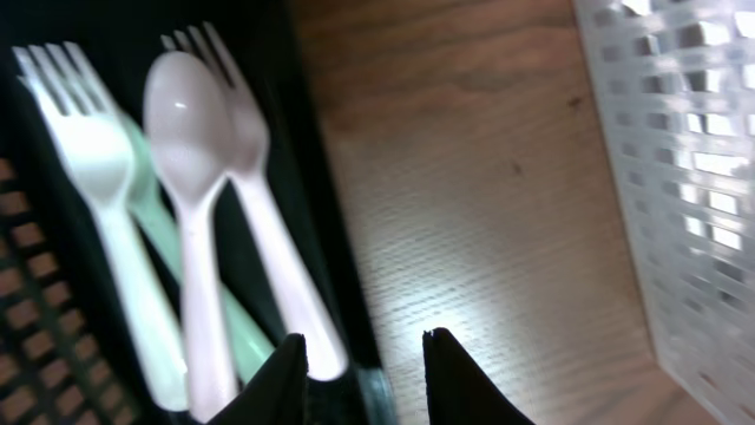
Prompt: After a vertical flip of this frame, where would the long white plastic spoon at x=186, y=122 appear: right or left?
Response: left

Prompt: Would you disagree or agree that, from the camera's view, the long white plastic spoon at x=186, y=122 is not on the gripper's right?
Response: agree

